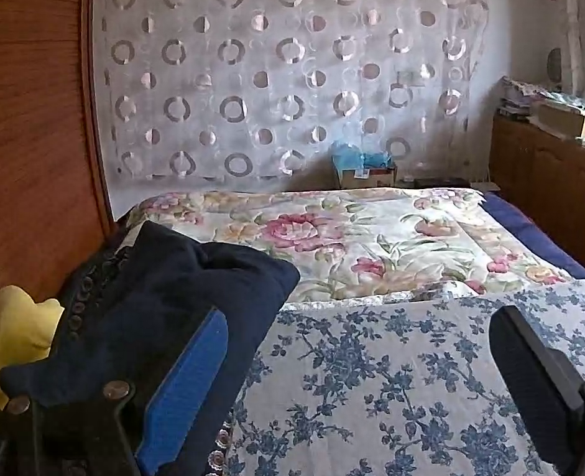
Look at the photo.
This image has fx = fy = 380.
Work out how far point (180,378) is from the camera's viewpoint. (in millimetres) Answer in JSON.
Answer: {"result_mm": 88}
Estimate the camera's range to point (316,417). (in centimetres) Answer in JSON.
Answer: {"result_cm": 30.4}
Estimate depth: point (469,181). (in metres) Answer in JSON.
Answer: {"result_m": 2.078}
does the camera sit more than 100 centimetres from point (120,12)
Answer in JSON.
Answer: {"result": true}
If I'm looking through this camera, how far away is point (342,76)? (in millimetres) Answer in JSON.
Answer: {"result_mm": 1876}
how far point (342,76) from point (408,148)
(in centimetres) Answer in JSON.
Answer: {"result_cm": 54.6}
